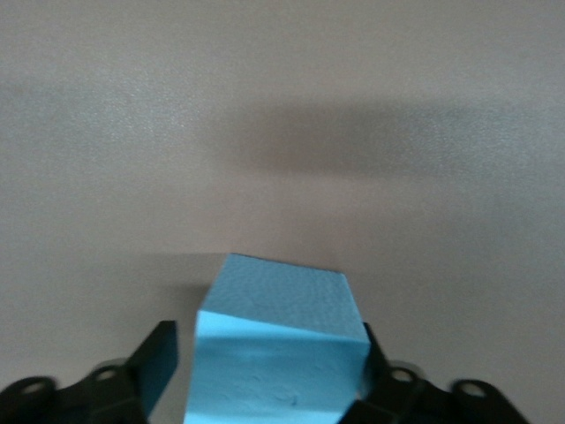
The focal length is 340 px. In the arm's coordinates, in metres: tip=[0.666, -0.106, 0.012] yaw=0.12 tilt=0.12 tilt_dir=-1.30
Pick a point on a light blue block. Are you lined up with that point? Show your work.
Light blue block: pixel (281, 351)
Spot straight below the gripper: (263, 345)
Offset right in the picture: about 0.009 m
Offset up in the picture: about 0.024 m
Picture right, in the arm's axes = (cos(yaw), sin(yaw)) = (cos(0.12), sin(0.12)) = (0.993, 0.120)
Picture up, in the arm's axes = (-sin(yaw), cos(yaw)) = (-0.120, 0.993)
Move = offset right * picture right + offset up * picture up = 0.009 * (0.993, 0.120) + 0.024 * (-0.120, 0.993) = (0.006, 0.025) m
Goal = tip + move = (0.666, -0.106) + (0.006, 0.025) = (0.672, -0.081) m
Length of the move = sqrt(0.006^2 + 0.025^2) = 0.026 m
Lined up (within 0.02 m)? 0.026 >= 0.02, so no
